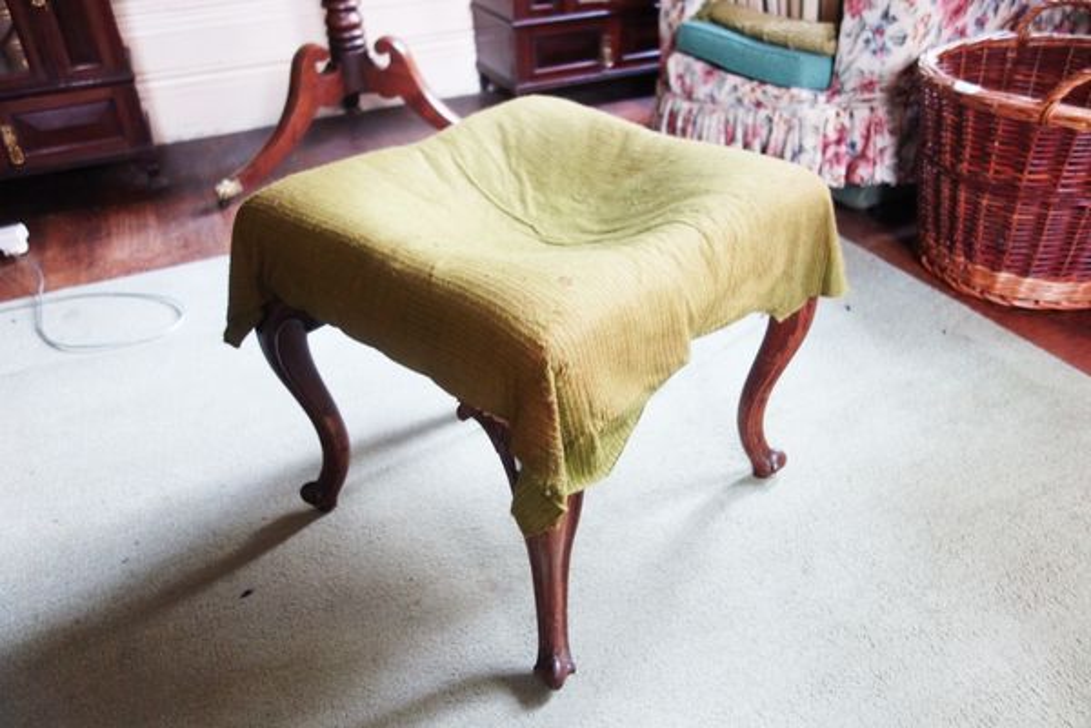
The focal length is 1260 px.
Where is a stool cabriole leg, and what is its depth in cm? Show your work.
Location: (542, 561)
Opposite edges: (502, 423), (568, 674)
Span in the image = sqrt((568 - 502)^2 + (674 - 423)^2) = 260 px
True span ≈ 26.5 cm
Distance from the camera = focal length * true span / span in the image = 1260 * 26.5 / 260 = 128.4 cm
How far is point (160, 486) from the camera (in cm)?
165.9
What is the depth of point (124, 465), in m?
1.70
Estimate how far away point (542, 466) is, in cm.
116.8
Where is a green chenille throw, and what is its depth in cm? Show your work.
Location: (537, 266)
Opposite edges: (231, 272), (837, 266)
Span in the image = sqrt((837 - 231)^2 + (272 - 266)^2) = 606 px
True span ≈ 63.3 cm
Distance from the camera = focal length * true span / span in the image = 1260 * 63.3 / 606 = 131.6 cm
